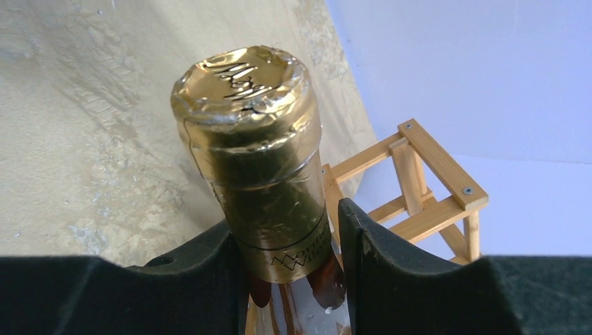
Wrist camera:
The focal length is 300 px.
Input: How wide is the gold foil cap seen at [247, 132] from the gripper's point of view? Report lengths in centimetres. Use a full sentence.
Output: The true width of the gold foil cap seen at [247, 132] is 3.2 cm.
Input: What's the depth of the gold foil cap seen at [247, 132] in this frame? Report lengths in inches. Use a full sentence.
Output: In this image, the depth of the gold foil cap seen at [247, 132] is roughly 2.9 in.
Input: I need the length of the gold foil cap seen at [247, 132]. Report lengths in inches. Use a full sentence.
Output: The longest side of the gold foil cap seen at [247, 132] is approximately 3.1 in.
